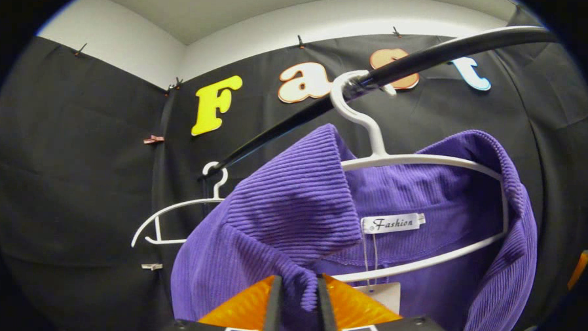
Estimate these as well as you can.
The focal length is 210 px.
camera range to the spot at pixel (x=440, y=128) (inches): 23.6
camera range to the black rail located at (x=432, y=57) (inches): 4.5
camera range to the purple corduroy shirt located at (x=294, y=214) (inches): 4.8
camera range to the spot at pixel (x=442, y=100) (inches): 24.4
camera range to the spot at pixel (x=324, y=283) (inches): 4.2
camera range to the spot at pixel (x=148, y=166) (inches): 35.3
